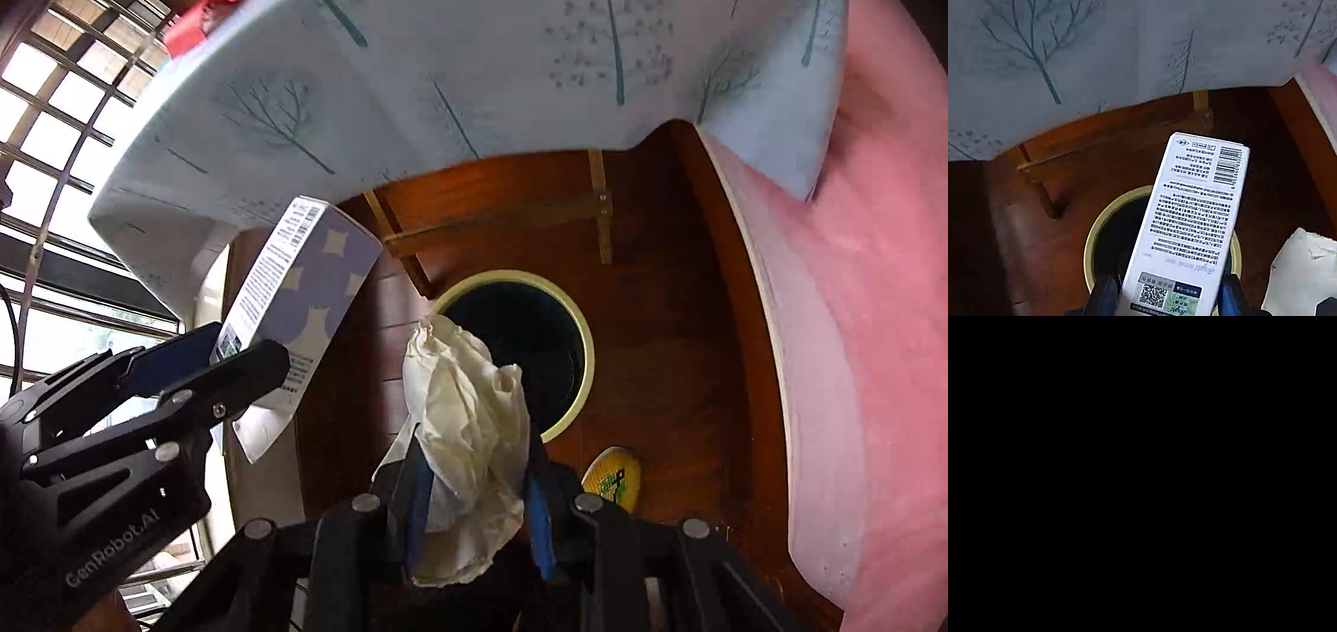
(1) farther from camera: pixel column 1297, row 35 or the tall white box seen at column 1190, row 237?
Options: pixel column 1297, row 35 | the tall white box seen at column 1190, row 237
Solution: pixel column 1297, row 35
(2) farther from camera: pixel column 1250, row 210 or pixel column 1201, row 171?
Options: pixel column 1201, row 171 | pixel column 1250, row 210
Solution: pixel column 1250, row 210
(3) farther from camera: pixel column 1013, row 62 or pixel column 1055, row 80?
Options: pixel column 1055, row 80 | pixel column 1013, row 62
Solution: pixel column 1055, row 80
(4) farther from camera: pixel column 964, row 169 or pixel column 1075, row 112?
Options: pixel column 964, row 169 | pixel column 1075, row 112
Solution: pixel column 964, row 169
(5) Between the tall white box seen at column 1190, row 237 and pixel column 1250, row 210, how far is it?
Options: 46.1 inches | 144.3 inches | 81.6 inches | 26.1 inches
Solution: 26.1 inches
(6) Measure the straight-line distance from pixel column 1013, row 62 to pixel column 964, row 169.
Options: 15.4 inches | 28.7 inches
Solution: 28.7 inches
